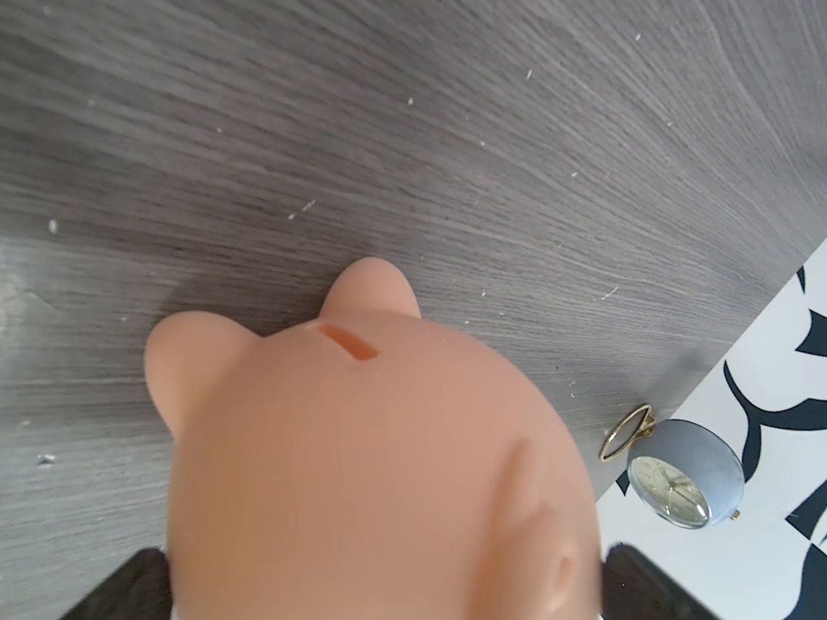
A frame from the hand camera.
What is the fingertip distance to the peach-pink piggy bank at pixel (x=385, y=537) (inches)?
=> 1.0
